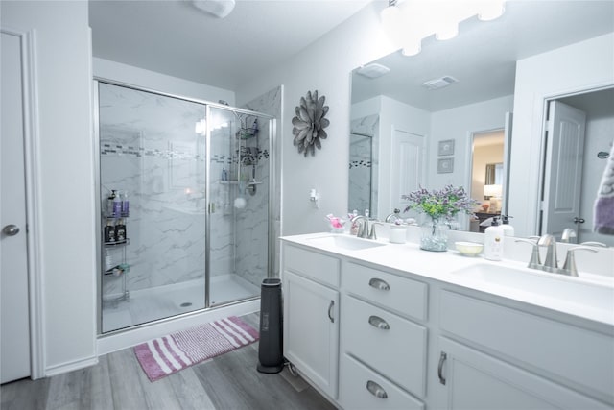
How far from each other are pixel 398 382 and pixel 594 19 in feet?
5.22

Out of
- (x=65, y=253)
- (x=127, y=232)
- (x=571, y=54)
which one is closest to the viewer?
(x=571, y=54)

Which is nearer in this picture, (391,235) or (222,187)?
(391,235)

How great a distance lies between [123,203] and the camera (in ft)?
9.22

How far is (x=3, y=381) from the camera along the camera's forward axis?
1.65 metres

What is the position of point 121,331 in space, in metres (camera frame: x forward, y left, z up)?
(2.12, 1.36, -0.93)

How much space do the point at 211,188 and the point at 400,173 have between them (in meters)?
2.23

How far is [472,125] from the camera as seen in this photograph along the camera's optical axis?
1.46 meters

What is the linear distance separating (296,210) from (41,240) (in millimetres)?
1790

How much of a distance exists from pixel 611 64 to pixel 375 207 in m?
1.24

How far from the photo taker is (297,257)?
1.75 meters

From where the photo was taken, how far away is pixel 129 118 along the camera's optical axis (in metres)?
2.94

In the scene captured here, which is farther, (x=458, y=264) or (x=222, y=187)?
(x=222, y=187)

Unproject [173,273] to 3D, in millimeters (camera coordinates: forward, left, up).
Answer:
(3227, 1500, -764)

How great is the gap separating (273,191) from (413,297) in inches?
80.6

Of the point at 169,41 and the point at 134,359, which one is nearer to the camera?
the point at 134,359

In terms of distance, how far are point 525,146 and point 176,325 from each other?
2.64 metres

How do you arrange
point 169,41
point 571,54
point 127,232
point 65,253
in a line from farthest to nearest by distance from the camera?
point 127,232 → point 169,41 → point 65,253 → point 571,54

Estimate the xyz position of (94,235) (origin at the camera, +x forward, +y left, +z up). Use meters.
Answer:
(1.88, 1.39, -0.20)

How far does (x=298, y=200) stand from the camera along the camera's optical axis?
2676 millimetres

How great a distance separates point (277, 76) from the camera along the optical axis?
288 centimetres

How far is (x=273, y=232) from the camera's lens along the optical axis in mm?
2990

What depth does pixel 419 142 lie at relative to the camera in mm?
1671
